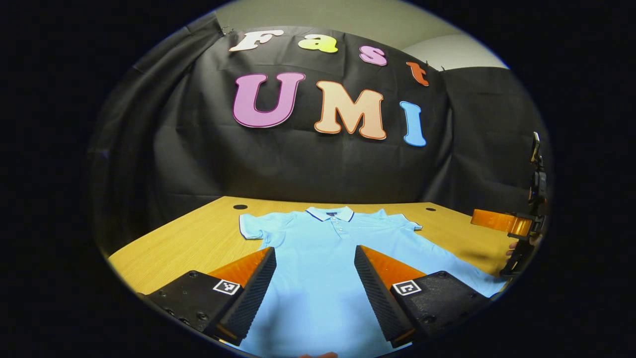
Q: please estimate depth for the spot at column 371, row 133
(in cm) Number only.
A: 65.6
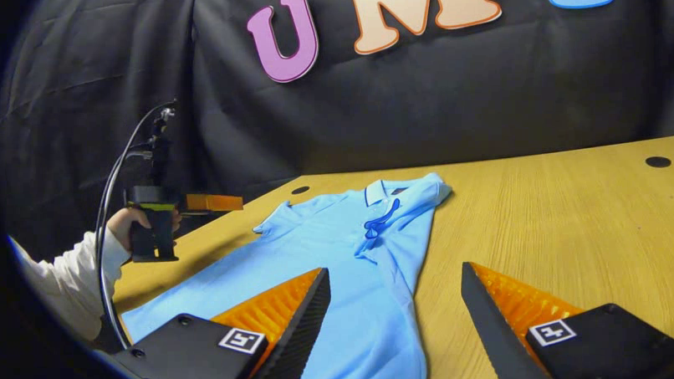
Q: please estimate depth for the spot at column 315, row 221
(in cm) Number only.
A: 51.1
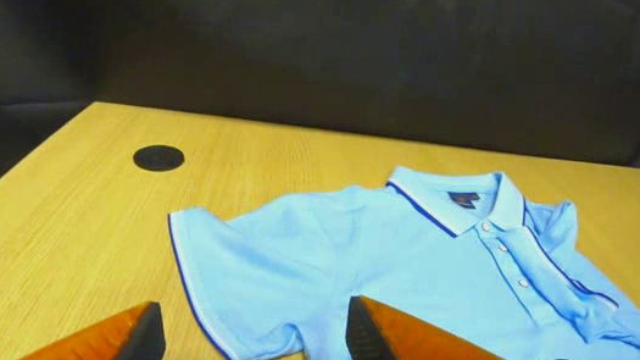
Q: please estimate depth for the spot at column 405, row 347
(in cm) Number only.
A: 11.6
